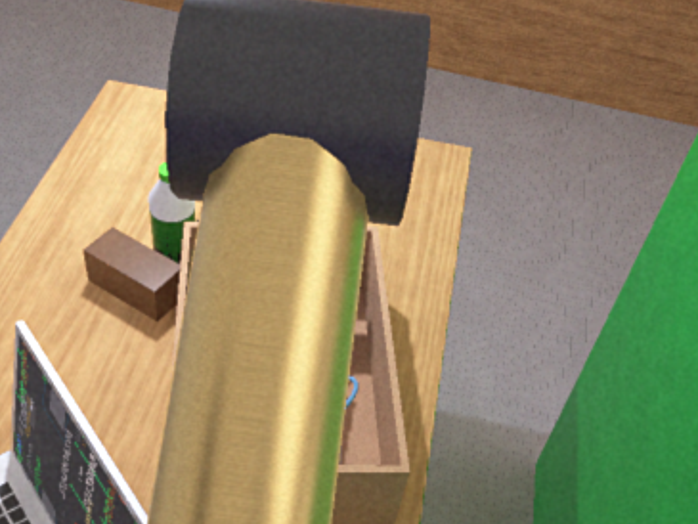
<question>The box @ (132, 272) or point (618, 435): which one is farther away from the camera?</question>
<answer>Point (618, 435) is further.</answer>
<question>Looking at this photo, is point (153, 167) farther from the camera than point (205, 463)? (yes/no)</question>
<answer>yes</answer>
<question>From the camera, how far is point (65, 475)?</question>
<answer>I'd say 874 millimeters.</answer>
